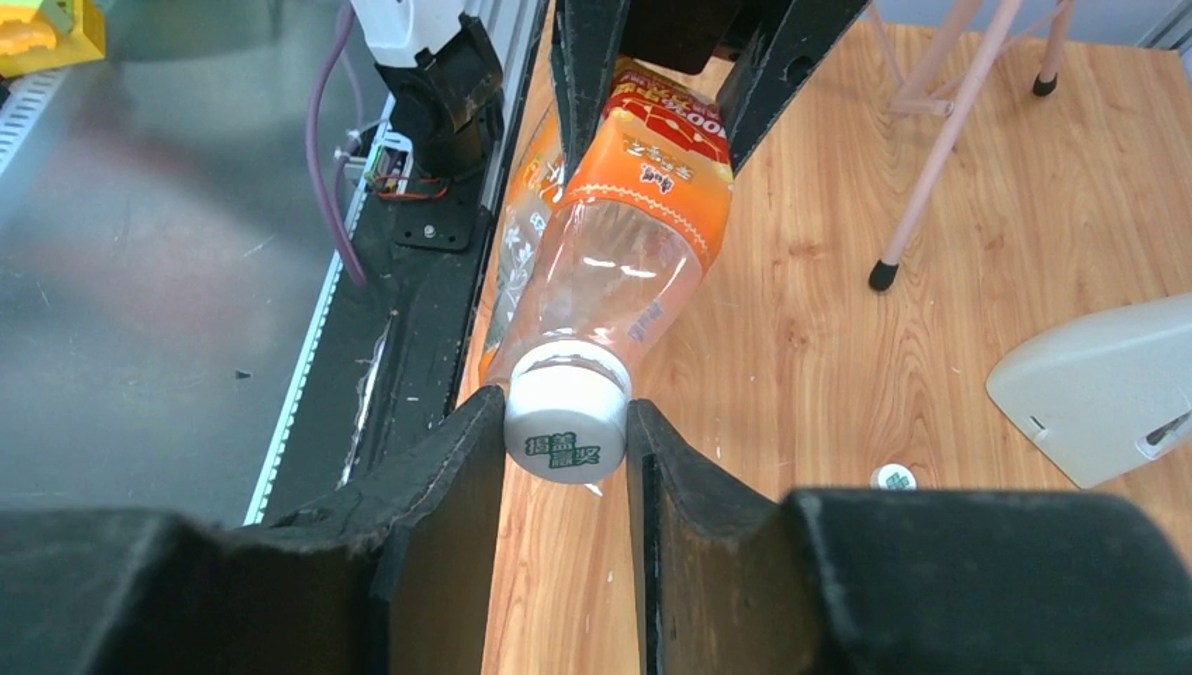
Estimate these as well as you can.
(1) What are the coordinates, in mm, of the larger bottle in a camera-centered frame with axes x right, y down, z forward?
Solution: (12, -28, 162)
